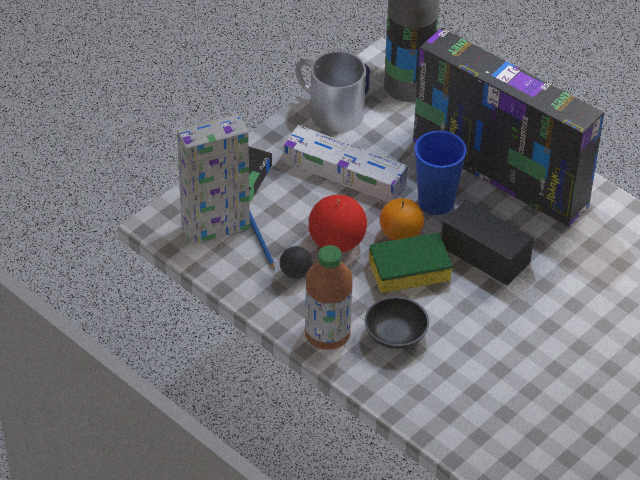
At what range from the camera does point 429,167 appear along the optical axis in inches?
115.55

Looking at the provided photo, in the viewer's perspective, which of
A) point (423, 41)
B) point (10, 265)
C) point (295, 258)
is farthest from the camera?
point (10, 265)

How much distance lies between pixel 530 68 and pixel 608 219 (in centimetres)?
126.6

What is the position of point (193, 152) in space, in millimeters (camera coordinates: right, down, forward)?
(-173, -119, 2835)

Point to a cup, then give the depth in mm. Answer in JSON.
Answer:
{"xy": [438, 170], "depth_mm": 2934}

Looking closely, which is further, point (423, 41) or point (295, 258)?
point (423, 41)

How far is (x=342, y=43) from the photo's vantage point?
428.3 cm

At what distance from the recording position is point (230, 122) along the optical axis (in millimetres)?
2859

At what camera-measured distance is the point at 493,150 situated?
301.0 cm

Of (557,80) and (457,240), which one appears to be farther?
(557,80)

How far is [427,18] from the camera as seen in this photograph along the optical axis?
3059 millimetres

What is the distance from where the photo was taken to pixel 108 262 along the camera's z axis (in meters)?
3.863

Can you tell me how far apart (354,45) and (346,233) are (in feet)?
4.668

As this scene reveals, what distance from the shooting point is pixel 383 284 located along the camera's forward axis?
2.898 metres

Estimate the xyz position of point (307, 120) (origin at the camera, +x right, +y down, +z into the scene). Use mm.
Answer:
(-19, -181, 3146)

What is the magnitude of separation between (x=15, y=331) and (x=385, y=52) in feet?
2.401

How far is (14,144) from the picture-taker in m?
4.069

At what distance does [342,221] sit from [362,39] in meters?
1.438

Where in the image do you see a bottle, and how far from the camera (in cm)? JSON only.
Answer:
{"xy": [328, 300], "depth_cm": 276.7}
